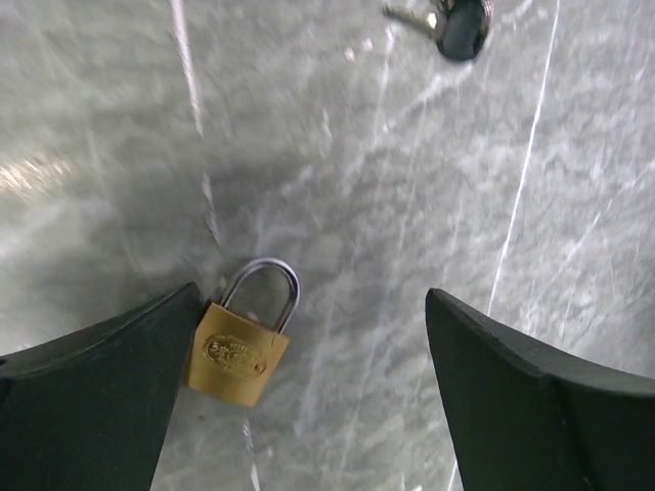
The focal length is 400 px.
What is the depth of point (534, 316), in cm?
24.9
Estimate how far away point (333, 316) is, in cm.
18.3
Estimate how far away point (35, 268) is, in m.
0.130
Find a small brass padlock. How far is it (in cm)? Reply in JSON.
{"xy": [237, 353], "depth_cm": 15.1}
